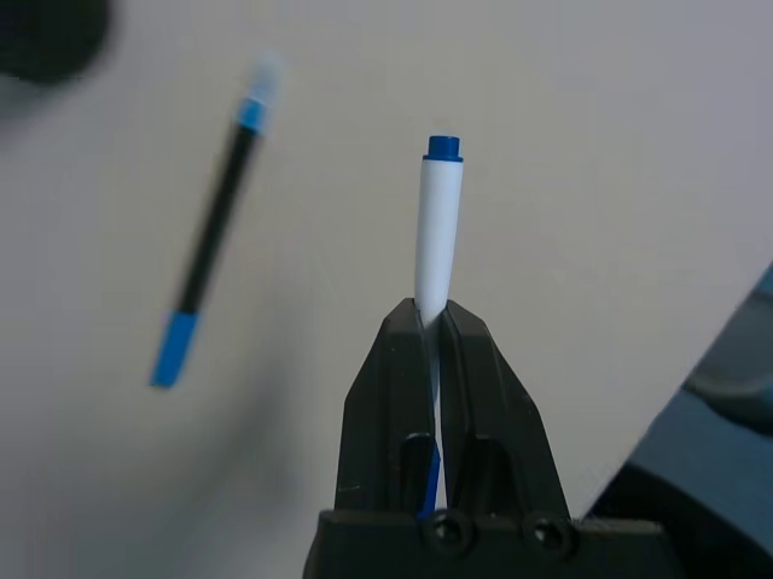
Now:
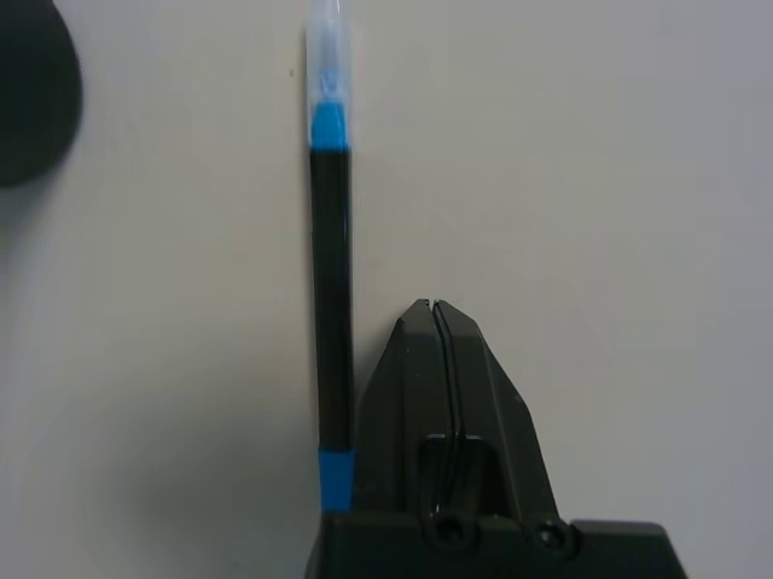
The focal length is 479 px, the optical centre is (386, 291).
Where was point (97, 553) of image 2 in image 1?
out of view
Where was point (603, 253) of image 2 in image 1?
[393, 266]
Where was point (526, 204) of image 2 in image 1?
[358, 223]
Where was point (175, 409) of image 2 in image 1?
[93, 284]
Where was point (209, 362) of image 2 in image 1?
[129, 259]
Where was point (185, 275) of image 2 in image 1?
[135, 198]
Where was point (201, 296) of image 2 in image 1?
[141, 214]
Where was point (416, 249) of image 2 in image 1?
[287, 229]
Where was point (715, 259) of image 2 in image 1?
[454, 290]
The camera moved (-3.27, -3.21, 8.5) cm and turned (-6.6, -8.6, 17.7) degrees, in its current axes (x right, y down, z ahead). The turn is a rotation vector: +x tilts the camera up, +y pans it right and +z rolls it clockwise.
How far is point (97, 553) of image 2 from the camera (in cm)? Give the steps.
Match in image 1: out of view, so can't triangulate
Depth ≈ 17.1 cm
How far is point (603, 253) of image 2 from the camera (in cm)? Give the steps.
Match in image 1: (393, 266)
Lens distortion: small
With the camera's turn undone = (393, 266) rotated by (6.6, 8.6, -17.7) degrees = (448, 198)
Parallax in x = 448 - 603 = -155 px
Pixels from centre = 448 - 386 = 62 px
Depth = (focal length * move right - pixels from centre * move ahead) / parallax = (479 * (-3.27) - 62 * 8.5) / (-155) = (-1566.33 - 527) / (-155) = -2093.33 / (-155) = 13.5 cm
